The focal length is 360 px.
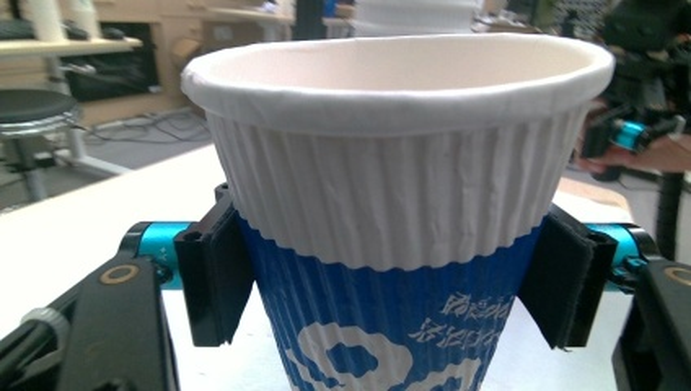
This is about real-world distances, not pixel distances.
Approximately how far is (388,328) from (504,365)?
0.216 meters

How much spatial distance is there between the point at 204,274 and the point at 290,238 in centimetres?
2.4

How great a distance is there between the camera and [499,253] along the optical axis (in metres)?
0.063

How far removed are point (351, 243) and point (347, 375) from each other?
0.118 feet

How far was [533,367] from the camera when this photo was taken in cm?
23.7

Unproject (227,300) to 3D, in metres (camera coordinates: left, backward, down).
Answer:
(0.027, -0.080, 0.024)

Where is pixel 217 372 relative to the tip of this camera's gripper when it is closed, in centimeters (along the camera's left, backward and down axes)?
(8.7, -10.0, 10.0)

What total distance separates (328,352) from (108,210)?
366mm

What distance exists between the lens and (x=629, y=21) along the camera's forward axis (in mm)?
241

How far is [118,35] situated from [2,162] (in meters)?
0.887

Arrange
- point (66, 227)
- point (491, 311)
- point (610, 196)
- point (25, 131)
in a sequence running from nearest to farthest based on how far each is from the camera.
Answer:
1. point (491, 311)
2. point (66, 227)
3. point (610, 196)
4. point (25, 131)

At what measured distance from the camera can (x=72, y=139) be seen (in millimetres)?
1671

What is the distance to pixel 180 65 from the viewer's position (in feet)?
8.255

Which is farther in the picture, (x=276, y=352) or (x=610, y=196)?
(x=610, y=196)

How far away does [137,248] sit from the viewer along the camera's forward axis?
0.078 metres

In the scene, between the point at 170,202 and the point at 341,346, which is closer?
the point at 341,346

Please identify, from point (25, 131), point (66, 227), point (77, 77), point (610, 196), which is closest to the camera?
point (66, 227)

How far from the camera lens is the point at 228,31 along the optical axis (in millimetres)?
2386

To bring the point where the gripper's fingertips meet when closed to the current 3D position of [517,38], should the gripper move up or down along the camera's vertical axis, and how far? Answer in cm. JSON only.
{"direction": "up", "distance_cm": 4.9}

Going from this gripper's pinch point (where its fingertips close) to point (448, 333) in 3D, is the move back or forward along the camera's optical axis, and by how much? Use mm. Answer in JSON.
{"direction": "back", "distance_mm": 45}

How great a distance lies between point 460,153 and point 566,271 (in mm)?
46

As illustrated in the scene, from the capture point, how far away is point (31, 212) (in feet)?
1.120

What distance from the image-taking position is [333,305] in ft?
0.219

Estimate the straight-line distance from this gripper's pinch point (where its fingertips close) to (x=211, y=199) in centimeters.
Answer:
31.8

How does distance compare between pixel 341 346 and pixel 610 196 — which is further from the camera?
pixel 610 196

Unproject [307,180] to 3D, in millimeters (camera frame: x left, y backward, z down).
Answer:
(6, -53, -2)

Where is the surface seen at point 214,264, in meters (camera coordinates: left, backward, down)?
(0.027, -0.073, 0.014)
